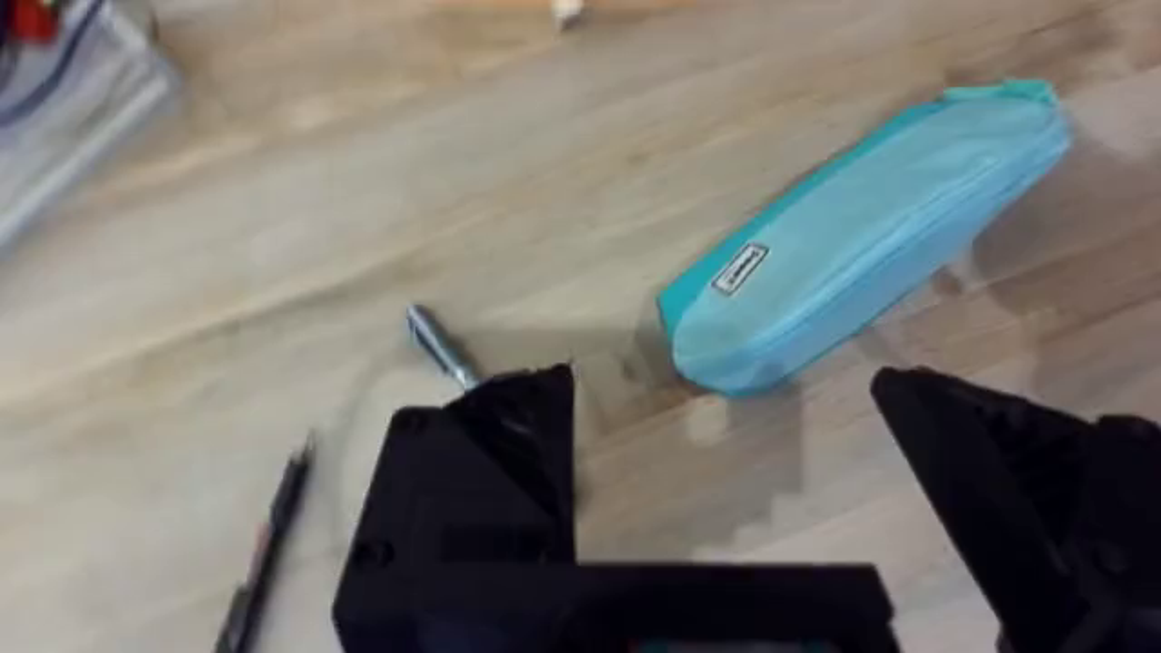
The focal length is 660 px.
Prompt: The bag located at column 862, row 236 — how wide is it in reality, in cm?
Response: About 8.5 centimetres.

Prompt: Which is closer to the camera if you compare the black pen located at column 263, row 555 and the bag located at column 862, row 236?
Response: The bag.

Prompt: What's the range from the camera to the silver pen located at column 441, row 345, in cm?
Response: About 37.5 centimetres.

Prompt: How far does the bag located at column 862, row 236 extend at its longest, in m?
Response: About 0.249 metres.

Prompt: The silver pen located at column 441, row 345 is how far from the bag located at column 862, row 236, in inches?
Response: About 8.9 inches.

